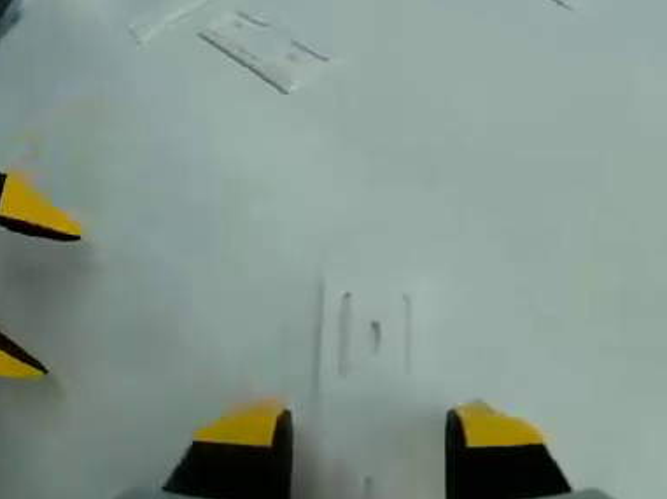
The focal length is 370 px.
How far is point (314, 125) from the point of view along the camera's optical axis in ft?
0.564

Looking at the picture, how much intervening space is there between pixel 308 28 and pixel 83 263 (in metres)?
0.189

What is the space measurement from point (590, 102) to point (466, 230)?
4.89 inches

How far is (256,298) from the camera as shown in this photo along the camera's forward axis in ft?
0.474

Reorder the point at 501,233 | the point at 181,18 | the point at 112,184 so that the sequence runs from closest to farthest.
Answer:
the point at 501,233, the point at 112,184, the point at 181,18

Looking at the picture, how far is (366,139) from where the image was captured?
166mm

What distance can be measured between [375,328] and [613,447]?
11.8 centimetres

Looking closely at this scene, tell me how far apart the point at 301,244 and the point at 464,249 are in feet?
0.218

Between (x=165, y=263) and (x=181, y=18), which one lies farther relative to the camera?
(x=181, y=18)

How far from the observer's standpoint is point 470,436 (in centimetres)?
7.7

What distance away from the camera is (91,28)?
0.247 metres

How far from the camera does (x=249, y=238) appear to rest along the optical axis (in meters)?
0.154

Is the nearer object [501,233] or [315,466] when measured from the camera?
[315,466]

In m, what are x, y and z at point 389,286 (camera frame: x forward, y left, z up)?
(0.141, -0.022, -0.014)

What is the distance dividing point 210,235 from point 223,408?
0.073 meters

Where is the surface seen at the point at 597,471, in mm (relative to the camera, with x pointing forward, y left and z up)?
(103, -106, -95)

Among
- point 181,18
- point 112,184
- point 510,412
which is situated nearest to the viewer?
point 510,412

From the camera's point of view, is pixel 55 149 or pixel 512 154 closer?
pixel 512 154

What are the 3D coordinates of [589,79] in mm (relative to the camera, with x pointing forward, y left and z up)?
(172, -158, 106)

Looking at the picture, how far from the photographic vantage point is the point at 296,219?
0.155 metres

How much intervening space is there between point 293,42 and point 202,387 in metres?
0.191

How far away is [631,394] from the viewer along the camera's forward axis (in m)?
0.112

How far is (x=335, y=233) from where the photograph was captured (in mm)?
151
